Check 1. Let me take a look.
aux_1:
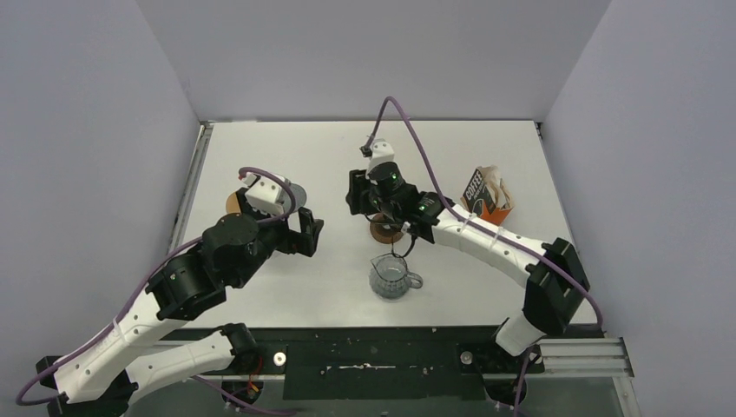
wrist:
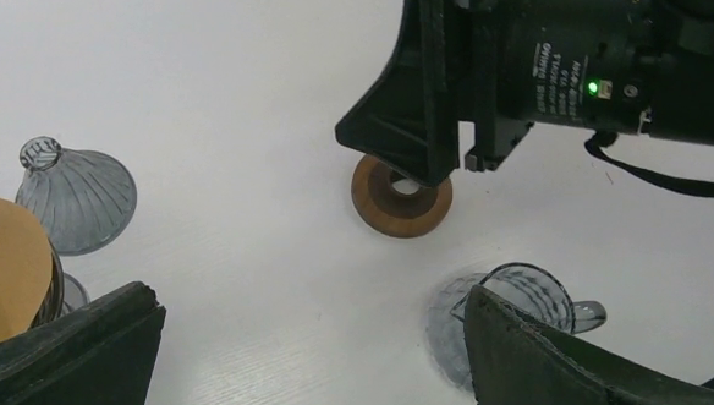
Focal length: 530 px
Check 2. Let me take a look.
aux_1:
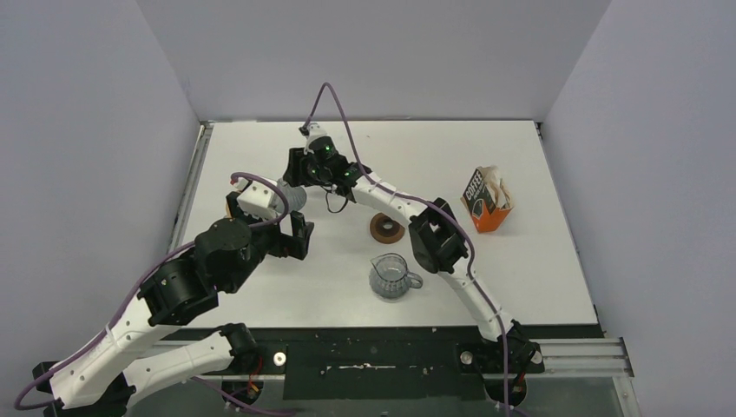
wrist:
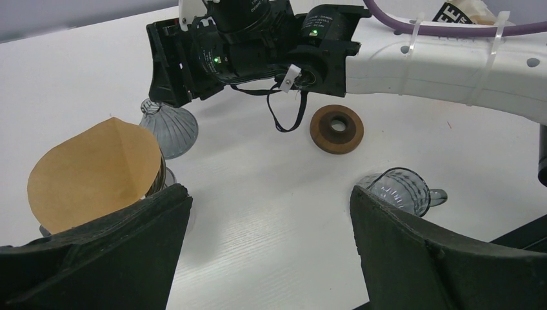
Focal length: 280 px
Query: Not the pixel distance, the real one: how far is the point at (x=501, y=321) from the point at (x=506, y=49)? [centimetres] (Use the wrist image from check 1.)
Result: 15.2 centimeters
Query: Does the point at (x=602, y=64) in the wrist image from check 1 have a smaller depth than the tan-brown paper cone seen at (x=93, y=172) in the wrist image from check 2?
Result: Yes
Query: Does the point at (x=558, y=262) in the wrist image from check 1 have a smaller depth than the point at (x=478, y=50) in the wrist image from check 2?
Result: No
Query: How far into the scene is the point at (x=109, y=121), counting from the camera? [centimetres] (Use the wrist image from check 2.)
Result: 26.0 centimeters
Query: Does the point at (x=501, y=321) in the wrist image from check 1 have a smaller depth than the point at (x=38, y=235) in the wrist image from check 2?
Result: Yes
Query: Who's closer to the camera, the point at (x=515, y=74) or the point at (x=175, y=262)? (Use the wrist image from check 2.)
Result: The point at (x=175, y=262)
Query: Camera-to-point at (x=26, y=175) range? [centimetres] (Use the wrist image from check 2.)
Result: 46.1 centimeters
